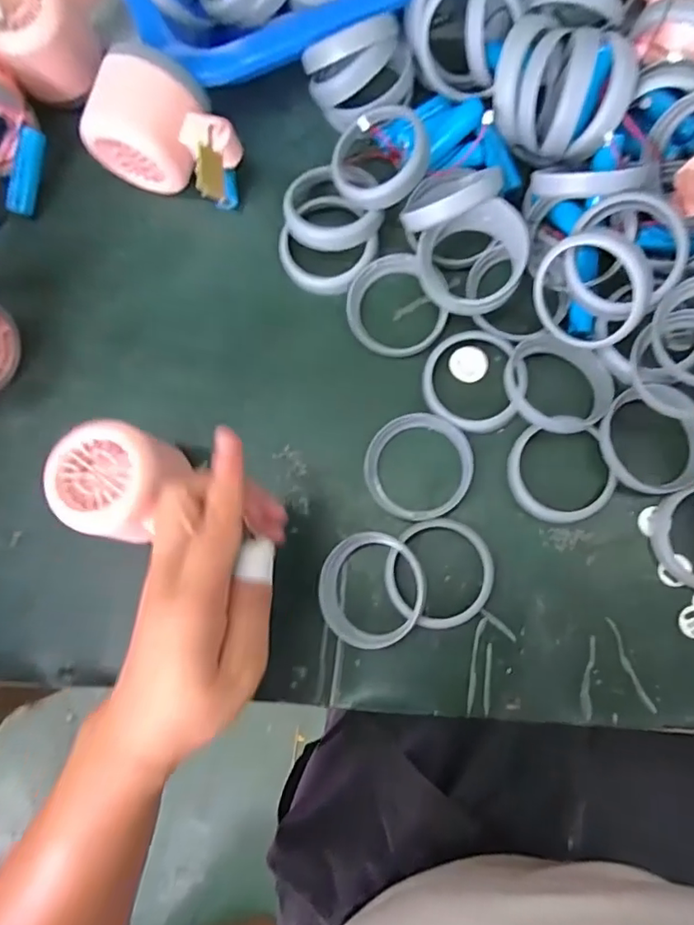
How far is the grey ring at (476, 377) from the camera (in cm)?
30.5
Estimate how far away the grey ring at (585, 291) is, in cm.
28.2
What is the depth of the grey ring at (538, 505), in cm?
29.9
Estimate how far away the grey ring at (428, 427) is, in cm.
30.6
